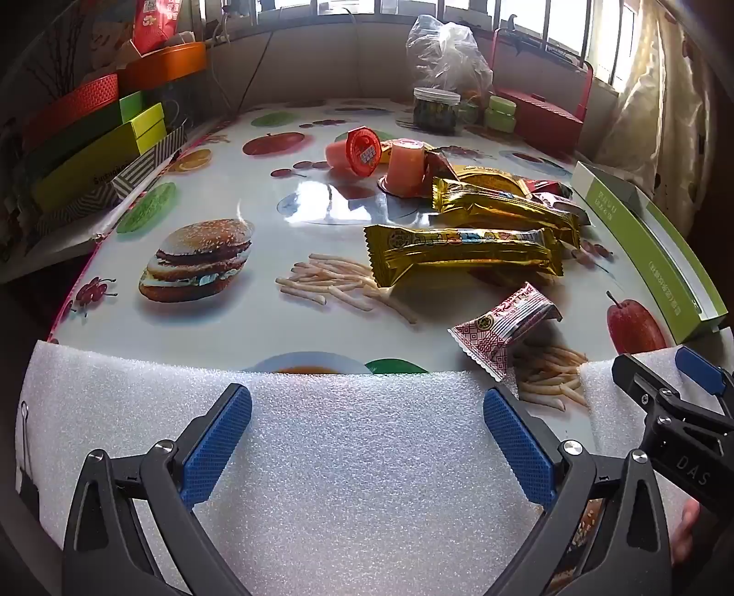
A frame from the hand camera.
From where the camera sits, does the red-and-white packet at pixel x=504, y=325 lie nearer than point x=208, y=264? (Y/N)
Y.
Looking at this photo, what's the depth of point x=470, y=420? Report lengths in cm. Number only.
10.9
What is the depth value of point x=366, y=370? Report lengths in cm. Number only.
12.9
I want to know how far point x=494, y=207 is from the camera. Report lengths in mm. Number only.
184
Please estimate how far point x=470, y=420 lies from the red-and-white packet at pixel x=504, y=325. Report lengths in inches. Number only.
1.9
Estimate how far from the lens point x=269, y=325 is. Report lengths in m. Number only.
0.143
